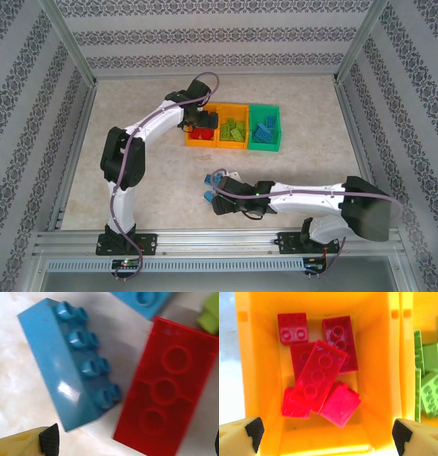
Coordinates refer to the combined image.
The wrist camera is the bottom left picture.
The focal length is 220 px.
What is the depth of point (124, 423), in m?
0.109
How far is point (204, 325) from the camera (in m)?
0.095
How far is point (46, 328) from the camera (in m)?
0.106
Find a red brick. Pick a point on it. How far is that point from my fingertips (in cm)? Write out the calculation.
Where the fingertips would meet: at (137, 437), depth ≈ 9.3 cm
Red brick: at (169, 386), depth ≈ 10.4 cm
Ahead = object depth - fingertip depth = 10.4 - 9.3 = 1.1 cm
Right of the fingertips ≈ 1.5 cm
Down from the fingertips ≈ -2.0 cm
Straight-line distance = √(ahead² + right² + down²) = √(1.1² + 1.5² + (-2.0)²) = 2.7 cm
